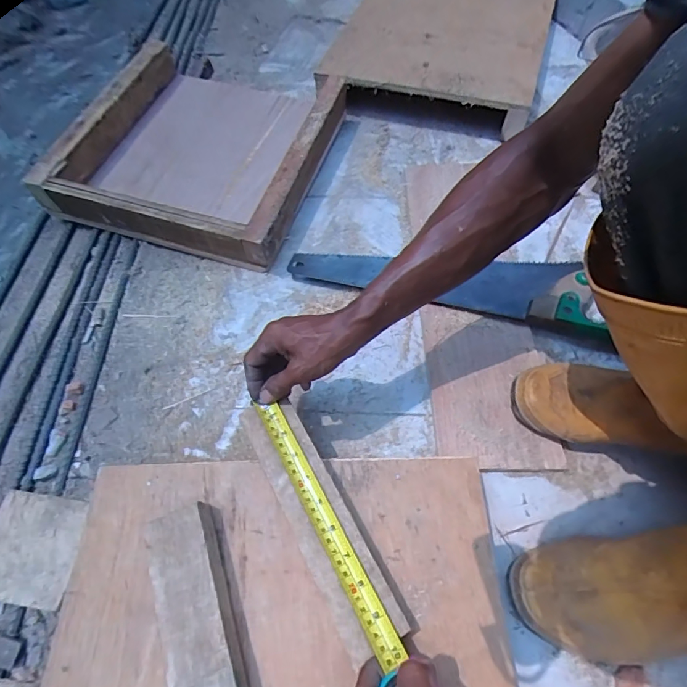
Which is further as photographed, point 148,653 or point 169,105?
point 169,105

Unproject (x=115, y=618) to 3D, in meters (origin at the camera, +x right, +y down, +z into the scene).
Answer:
(-0.210, 0.253, 0.379)

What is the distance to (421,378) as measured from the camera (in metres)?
0.556

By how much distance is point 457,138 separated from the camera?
78.5 cm

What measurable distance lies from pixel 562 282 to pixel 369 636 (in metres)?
0.511

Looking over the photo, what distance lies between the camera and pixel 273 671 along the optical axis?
1.150ft

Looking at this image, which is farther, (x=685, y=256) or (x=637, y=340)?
(x=637, y=340)

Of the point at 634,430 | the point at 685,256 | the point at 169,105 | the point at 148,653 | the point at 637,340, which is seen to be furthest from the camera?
the point at 169,105

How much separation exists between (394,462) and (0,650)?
1.454ft

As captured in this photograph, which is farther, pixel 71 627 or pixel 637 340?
pixel 71 627

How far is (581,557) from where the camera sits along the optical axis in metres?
0.406

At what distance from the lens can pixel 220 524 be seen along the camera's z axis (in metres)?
0.411

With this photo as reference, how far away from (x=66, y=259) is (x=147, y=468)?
17.58 inches

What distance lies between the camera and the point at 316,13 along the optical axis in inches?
42.16

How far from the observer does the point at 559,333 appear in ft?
1.895

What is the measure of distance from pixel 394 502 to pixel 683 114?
36.7 cm

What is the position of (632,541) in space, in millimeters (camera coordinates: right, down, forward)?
(282, 193, 401)

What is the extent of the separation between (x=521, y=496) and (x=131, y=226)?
2.247 feet

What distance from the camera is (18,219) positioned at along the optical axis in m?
0.752

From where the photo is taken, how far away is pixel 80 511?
0.474 m

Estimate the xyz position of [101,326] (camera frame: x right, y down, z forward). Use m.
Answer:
(-0.363, -0.025, 0.617)

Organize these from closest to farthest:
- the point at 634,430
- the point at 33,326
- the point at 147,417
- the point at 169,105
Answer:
1. the point at 634,430
2. the point at 147,417
3. the point at 33,326
4. the point at 169,105

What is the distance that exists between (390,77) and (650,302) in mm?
692
